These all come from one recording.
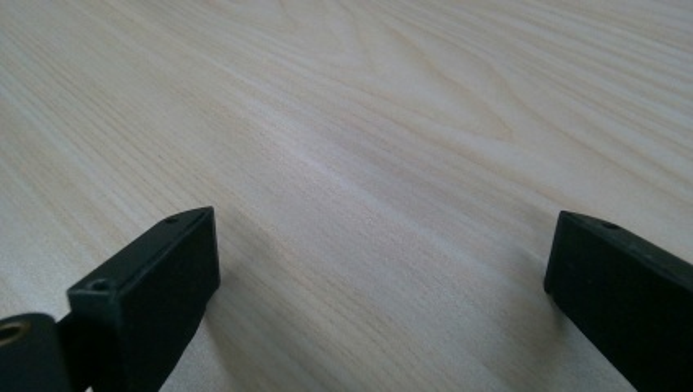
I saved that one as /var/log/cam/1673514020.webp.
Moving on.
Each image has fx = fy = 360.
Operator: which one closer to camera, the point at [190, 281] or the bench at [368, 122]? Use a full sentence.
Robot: Of the point at [190, 281] and the bench at [368, 122], the one in front from the camera's view is the point at [190, 281].
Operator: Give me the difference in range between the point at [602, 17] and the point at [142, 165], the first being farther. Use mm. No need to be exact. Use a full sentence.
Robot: The camera's distance to the point at [602, 17] is greater than its distance to the point at [142, 165] by 35 mm.
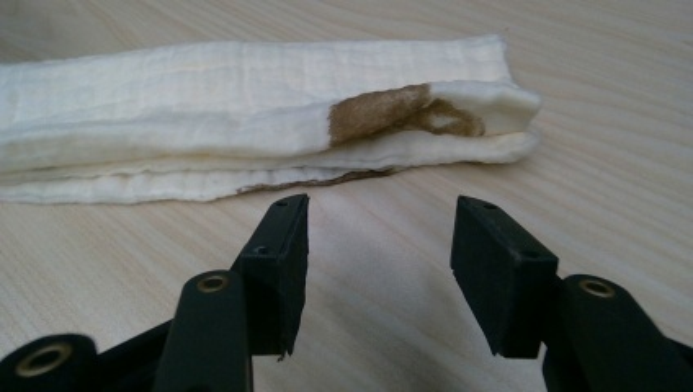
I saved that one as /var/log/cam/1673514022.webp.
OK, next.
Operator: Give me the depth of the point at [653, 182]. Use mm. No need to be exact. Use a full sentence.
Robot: The camera depth at the point at [653, 182] is 138 mm.
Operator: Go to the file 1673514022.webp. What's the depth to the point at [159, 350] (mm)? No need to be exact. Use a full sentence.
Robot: The distance between the camera and the point at [159, 350] comes out to 61 mm.
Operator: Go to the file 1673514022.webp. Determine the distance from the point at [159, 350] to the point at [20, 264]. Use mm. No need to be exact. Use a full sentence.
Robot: Taking depth into account, the point at [159, 350] and the point at [20, 264] are 109 mm apart.
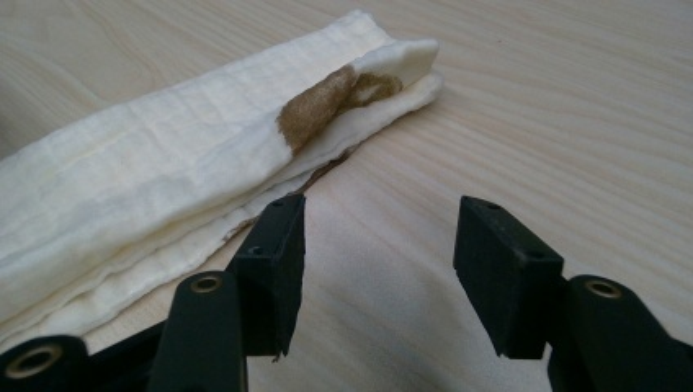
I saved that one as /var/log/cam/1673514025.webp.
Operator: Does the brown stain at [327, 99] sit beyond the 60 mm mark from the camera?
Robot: yep
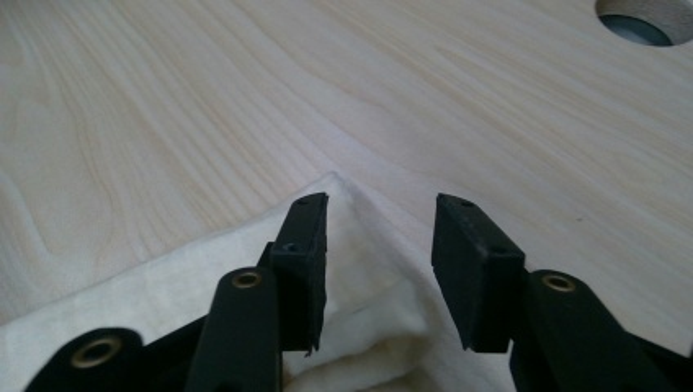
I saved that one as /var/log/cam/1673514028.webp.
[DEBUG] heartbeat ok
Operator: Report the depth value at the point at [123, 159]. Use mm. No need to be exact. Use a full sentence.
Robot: The camera is separated from the point at [123, 159] by 162 mm.
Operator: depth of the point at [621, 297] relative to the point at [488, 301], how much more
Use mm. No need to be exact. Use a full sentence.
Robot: The offset in depth of the point at [621, 297] relative to the point at [488, 301] is 53 mm.
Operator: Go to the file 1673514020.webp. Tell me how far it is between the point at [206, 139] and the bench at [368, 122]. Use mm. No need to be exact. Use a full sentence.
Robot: The real-world distance between the point at [206, 139] and the bench at [368, 122] is approximately 56 mm.
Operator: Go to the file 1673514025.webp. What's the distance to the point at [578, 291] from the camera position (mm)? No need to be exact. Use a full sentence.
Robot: The point at [578, 291] has a depth from the camera of 64 mm.
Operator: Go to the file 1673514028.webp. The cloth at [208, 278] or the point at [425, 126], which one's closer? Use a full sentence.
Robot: Of the point at [425, 126] and the cloth at [208, 278], the one in front from the camera's view is the cloth at [208, 278].
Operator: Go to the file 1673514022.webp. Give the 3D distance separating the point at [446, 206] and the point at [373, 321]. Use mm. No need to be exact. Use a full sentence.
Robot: A string stretched from the point at [446, 206] to the point at [373, 321] would measure 51 mm.
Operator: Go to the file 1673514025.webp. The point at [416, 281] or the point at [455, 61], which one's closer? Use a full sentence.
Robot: Looking at the point at [455, 61] and the point at [416, 281], what sits nearer the lens is the point at [416, 281].
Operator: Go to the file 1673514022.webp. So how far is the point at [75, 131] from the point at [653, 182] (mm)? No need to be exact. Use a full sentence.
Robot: Taking depth into account, the point at [75, 131] and the point at [653, 182] are 232 mm apart.
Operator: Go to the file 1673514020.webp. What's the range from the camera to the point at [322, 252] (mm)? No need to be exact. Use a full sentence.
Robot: The camera is separated from the point at [322, 252] by 103 mm.
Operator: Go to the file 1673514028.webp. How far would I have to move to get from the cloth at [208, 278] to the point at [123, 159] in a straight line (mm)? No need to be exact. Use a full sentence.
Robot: Measured point to point, the cloth at [208, 278] and the point at [123, 159] are 75 mm apart.
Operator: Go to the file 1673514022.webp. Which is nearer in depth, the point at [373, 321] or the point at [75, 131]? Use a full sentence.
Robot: In the depth comparison of the point at [373, 321] and the point at [75, 131], the closer one is the point at [373, 321].
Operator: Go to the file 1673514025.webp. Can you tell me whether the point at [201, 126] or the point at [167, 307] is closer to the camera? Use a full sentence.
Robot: Of the two, the point at [201, 126] and the point at [167, 307], the one nearest the camera is the point at [167, 307].
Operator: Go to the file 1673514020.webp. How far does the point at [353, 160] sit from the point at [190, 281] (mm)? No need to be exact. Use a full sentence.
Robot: distance from the point at [190, 281] to the point at [353, 160] is roughly 64 mm
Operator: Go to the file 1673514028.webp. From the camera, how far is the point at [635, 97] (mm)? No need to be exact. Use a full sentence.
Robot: The distance between the lens and the point at [635, 97] is 162 mm.
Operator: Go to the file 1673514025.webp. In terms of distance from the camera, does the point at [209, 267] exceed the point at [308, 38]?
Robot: nope
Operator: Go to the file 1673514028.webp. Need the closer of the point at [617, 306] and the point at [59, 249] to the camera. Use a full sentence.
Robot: Between the point at [617, 306] and the point at [59, 249], the one closer to the camera is the point at [617, 306].
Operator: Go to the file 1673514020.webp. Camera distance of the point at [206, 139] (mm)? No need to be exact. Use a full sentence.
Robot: Measured from the camera, the point at [206, 139] is 122 mm away.
